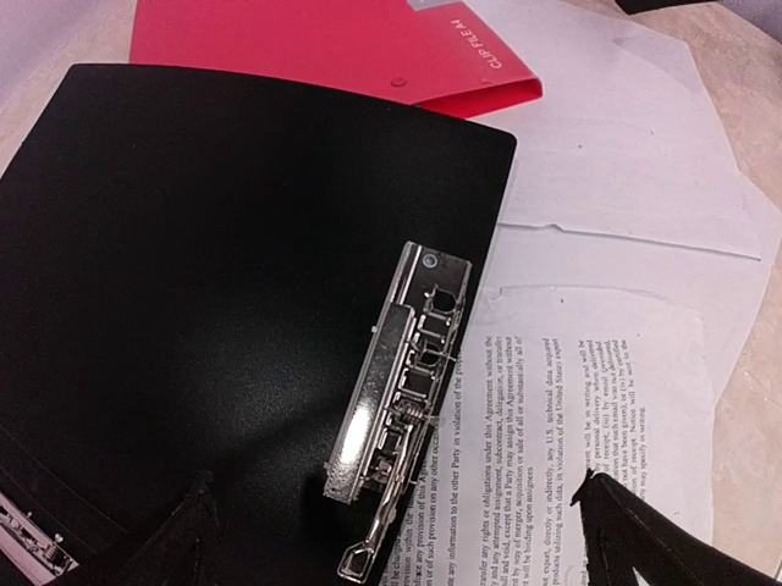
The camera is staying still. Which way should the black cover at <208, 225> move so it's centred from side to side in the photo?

right

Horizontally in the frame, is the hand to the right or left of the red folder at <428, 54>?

left

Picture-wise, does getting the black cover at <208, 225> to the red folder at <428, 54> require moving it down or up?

up

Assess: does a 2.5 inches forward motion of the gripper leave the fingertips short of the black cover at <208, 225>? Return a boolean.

True

